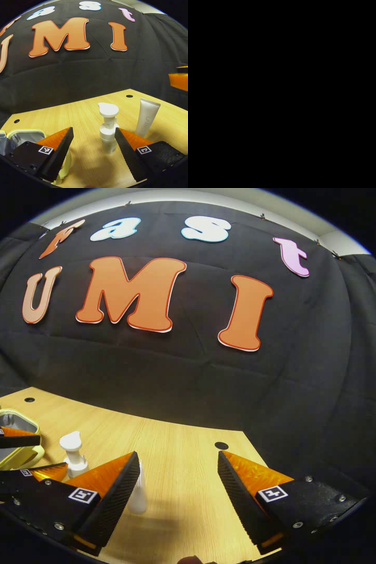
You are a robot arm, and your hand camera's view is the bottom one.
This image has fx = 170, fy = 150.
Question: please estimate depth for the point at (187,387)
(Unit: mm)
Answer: roughly 562mm

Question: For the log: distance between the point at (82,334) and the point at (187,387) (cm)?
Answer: roughly 42.3cm

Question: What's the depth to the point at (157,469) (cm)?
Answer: roughly 36.0cm

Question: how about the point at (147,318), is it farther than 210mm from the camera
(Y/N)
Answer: Y

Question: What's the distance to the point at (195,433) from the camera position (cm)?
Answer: roughly 58.1cm

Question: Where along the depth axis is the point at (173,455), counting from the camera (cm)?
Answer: roughly 43.2cm

